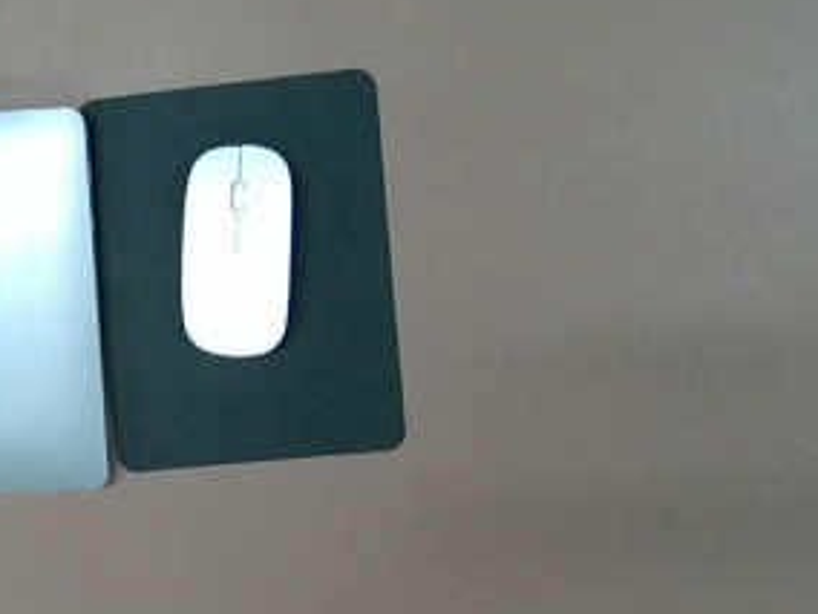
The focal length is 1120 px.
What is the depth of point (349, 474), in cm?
63.1
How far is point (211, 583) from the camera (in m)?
0.647
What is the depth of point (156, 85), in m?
0.605
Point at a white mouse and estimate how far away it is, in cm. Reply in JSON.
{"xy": [237, 191], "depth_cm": 59.4}
